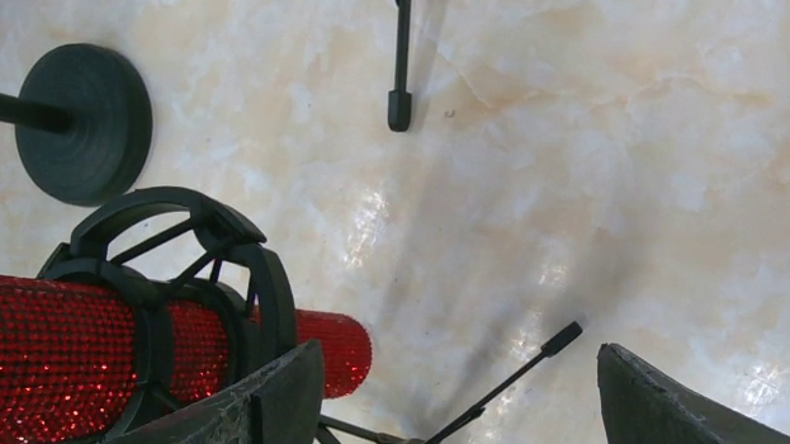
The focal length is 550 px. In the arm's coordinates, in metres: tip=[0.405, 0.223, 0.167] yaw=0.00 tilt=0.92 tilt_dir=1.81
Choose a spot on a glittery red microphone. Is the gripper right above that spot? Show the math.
Glittery red microphone: at (36, 336)
Where the gripper would land: (546, 322)
Error right in the picture: about -0.080 m
Error up in the picture: about 0.006 m (measured in the arm's xy plane; from this camera angle, the point appears below the landing spot)
Picture right, in the arm's axes = (cos(yaw), sin(yaw)) = (cos(0.00), sin(0.00)) = (1.000, 0.000)
Picture up, in the arm's axes = (-sin(yaw), cos(yaw)) = (0.000, 1.000)
Move = error right * picture right + error up * picture up = -0.080 * (1.000, 0.000) + 0.006 * (0.000, 1.000) = (-0.080, 0.006) m
New position = tip + move = (0.405, 0.223) + (-0.080, 0.006) = (0.325, 0.229) m
Length of the move = sqrt((-0.080)^2 + 0.006^2) = 0.080 m
Lined up (within 0.02 m)? 0.080 >= 0.02, so no
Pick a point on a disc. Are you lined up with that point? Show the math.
Disc: at (84, 163)
Where the gripper would land: (546, 322)
Error right in the picture: about -0.306 m
Error up in the picture: about 0.098 m
Picture right, in the arm's axes = (cos(yaw), sin(yaw)) = (cos(0.00), sin(0.00)) = (1.000, 0.000)
Picture up, in the arm's axes = (-sin(yaw), cos(yaw)) = (0.000, 1.000)
Move = error right * picture right + error up * picture up = -0.306 * (1.000, 0.000) + 0.098 * (0.000, 1.000) = (-0.306, 0.098) m
New position = tip + move = (0.405, 0.223) + (-0.306, 0.098) = (0.099, 0.321) m
Length of the move = sqrt((-0.306)^2 + 0.098^2) = 0.321 m
Lined up (within 0.02 m)? 0.321 >= 0.02, so no
